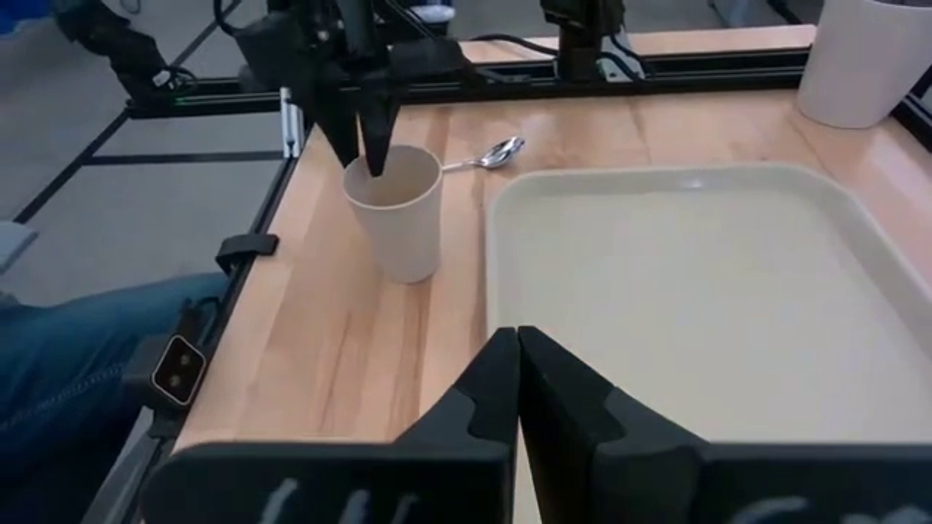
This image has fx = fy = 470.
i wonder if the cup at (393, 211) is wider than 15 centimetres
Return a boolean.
false
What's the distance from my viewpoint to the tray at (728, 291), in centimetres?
Roughly 39.7 centimetres from the viewpoint.
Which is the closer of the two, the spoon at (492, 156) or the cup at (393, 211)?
Looks like the cup.
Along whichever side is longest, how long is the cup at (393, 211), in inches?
I'd put the cup at (393, 211) at 4.5 inches.
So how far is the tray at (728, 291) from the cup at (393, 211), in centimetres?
28.6 centimetres
